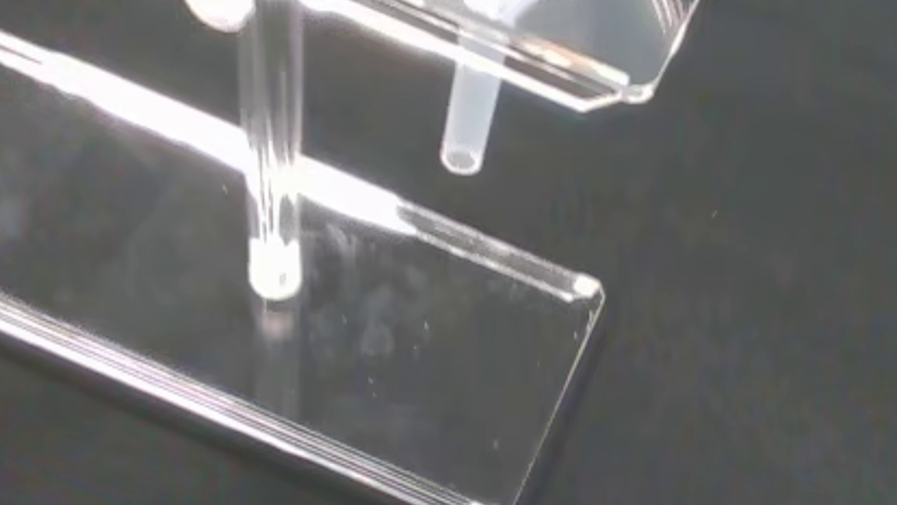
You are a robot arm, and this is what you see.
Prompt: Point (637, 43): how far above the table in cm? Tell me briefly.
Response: Measured up from the table, point (637, 43) is at 18.7 centimetres.

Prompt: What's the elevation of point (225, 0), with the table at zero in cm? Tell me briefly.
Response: Point (225, 0) is 15.7 centimetres above the table.

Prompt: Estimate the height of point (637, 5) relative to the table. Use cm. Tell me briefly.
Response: Measured up from the table, point (637, 5) is at 18.6 centimetres.

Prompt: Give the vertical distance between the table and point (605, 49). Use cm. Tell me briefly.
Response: Relative to the table, the height of point (605, 49) is 18.7 centimetres.

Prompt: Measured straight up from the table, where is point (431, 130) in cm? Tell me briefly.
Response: Point (431, 130) is 0.0 centimetres above the table.

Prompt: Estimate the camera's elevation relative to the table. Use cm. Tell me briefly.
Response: The camera is 37.3 centimetres above the table.

